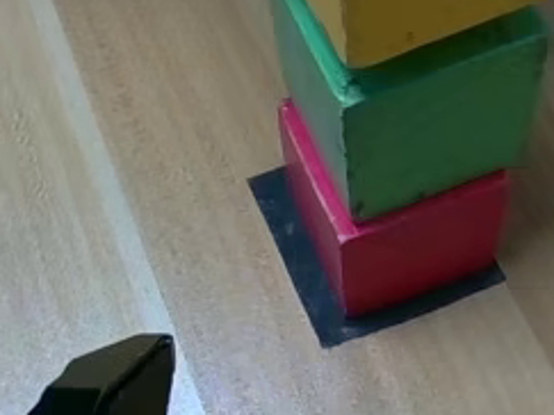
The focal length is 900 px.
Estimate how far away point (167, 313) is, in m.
0.222
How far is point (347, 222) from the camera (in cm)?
18.8
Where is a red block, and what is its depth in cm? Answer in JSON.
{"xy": [397, 231], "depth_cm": 19.2}
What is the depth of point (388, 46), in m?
0.146
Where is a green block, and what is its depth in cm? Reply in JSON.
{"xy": [411, 101], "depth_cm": 16.1}
